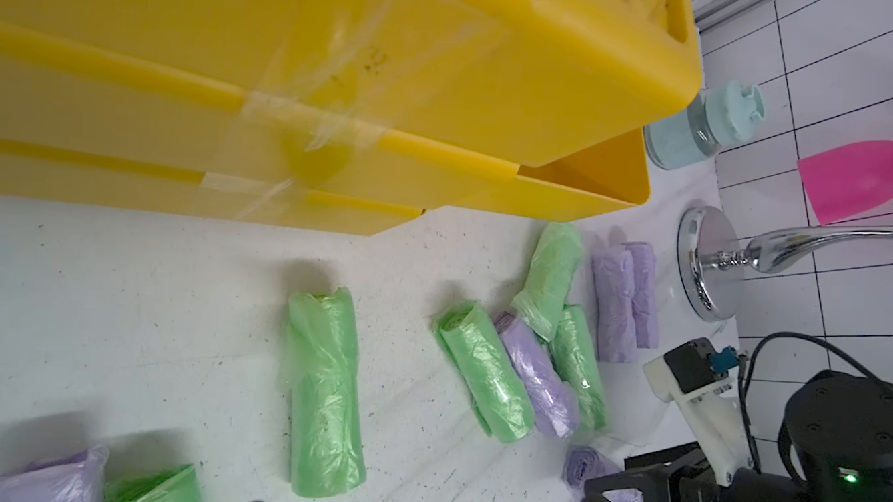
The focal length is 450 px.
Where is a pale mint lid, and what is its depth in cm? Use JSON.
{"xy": [734, 105], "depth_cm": 50.1}
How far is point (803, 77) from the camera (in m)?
0.650
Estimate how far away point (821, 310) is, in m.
0.615
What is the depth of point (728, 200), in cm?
72.3
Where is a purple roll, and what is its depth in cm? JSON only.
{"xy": [556, 407], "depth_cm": 36.6}
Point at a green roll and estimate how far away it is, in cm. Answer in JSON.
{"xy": [320, 341], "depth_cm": 25.0}
